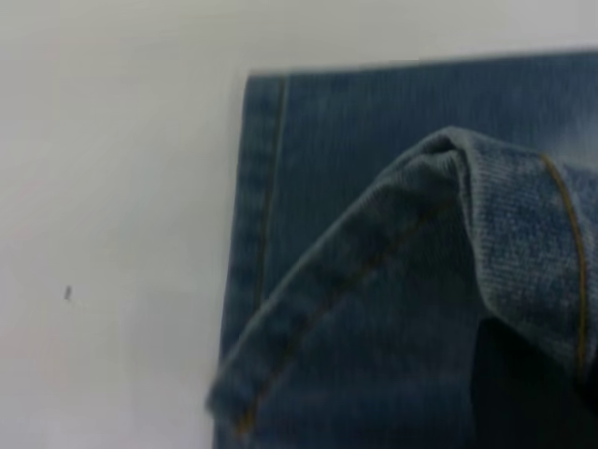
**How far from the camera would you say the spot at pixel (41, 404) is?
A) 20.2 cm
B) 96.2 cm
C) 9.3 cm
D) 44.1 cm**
A

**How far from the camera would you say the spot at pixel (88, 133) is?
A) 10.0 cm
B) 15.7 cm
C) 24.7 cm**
C

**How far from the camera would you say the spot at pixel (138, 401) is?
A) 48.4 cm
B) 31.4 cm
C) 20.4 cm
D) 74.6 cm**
C

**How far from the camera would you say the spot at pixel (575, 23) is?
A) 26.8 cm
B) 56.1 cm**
A

